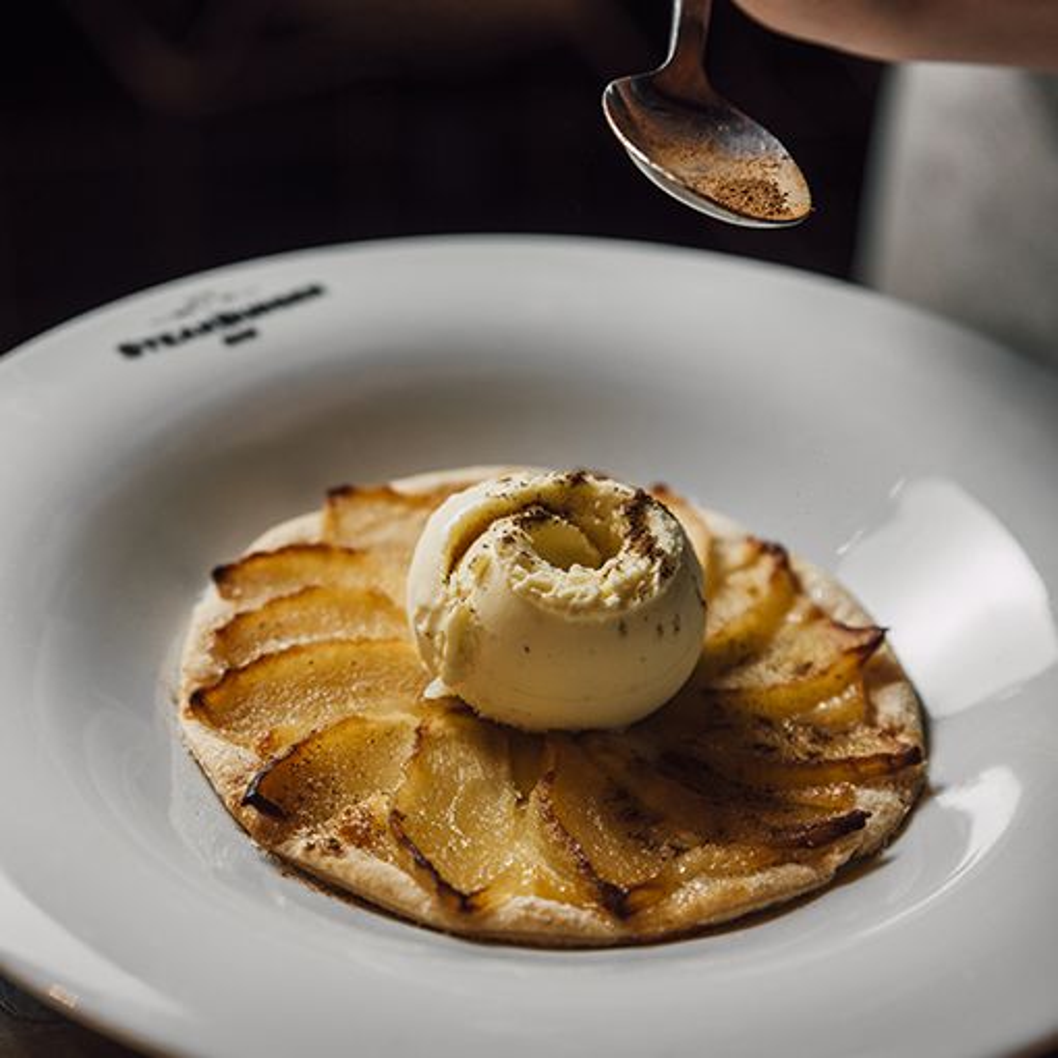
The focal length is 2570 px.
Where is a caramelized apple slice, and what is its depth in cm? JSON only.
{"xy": [310, 689], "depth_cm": 50.2}
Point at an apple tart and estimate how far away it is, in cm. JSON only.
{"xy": [546, 799], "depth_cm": 47.0}
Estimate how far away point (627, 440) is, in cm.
59.3
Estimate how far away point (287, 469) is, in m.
0.57
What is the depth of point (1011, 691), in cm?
50.6
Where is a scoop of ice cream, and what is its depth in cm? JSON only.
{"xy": [557, 600], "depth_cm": 48.4}
